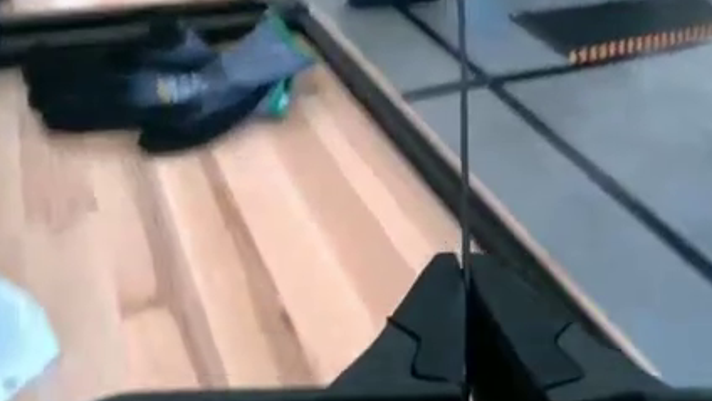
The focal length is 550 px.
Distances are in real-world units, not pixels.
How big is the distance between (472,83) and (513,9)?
2.624ft

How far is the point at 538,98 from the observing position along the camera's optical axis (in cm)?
199.4

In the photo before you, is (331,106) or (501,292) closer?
(501,292)

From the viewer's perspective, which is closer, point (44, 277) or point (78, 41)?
point (44, 277)

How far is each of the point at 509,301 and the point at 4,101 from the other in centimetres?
52.9

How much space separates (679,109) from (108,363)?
2215 mm

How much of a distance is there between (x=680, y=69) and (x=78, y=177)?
8.177 ft

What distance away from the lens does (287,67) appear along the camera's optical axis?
49.5cm

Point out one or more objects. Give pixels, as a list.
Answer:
- thin dark strand [462, 61]

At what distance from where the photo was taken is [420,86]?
2009 mm

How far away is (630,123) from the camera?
6.208 ft

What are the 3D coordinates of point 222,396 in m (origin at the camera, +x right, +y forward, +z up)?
(-0.009, 0.037, -0.013)

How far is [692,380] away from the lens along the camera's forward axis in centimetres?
112.5

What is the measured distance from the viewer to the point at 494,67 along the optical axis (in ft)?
7.071

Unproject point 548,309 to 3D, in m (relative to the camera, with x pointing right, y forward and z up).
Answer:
(0.029, 0.079, -0.016)

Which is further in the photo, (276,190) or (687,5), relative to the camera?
(687,5)

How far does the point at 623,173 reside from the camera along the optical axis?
1.671m

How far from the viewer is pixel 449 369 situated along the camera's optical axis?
2.46 inches
